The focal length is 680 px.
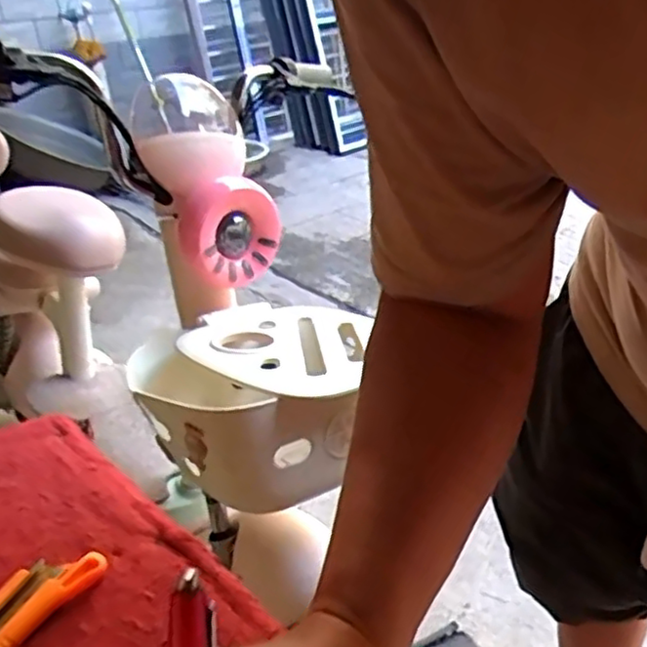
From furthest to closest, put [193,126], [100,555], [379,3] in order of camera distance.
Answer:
1. [193,126]
2. [100,555]
3. [379,3]

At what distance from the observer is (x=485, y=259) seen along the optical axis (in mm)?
346

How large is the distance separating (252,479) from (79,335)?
33.57 inches

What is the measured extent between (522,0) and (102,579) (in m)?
0.377

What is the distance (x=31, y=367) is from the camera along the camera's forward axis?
5.333ft

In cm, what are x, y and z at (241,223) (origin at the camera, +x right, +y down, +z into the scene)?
(-11.2, -13.6, 100.3)

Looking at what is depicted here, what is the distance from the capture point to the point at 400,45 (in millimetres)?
292

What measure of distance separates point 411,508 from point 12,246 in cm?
127.5

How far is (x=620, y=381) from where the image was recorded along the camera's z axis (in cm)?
54.7

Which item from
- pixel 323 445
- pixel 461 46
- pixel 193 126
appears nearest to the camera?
pixel 461 46

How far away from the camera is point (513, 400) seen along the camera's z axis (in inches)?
15.20

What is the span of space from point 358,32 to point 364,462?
208 mm

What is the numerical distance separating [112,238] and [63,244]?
88 millimetres

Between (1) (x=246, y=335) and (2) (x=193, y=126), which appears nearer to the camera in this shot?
(1) (x=246, y=335)

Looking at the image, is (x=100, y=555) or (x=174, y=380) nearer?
(x=100, y=555)

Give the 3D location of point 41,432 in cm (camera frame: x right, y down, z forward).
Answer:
(-21.4, 8.6, 54.1)

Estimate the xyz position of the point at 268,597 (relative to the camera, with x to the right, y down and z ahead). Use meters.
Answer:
(-0.083, 0.419, 1.006)

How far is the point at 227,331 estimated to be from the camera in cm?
95.6

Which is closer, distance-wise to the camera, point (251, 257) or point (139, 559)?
point (139, 559)

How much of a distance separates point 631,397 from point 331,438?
0.377 metres

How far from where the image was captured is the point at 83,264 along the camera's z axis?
138.2cm

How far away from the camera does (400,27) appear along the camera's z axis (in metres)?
0.285

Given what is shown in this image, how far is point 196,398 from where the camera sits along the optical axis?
0.978 m
